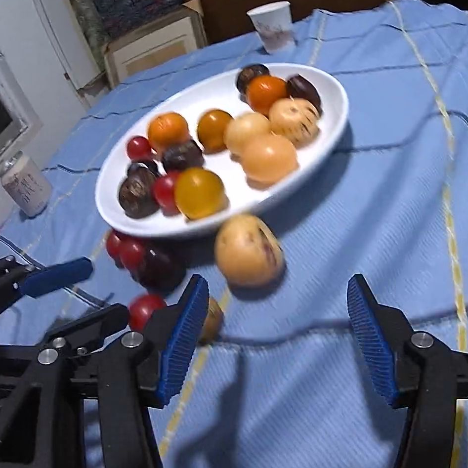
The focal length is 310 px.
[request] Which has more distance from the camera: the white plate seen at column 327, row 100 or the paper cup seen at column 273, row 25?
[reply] paper cup
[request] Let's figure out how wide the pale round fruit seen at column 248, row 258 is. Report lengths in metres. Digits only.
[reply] 0.038
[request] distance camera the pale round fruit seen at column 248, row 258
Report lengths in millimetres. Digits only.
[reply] 163
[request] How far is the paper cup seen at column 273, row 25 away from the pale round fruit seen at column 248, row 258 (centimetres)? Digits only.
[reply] 42.8
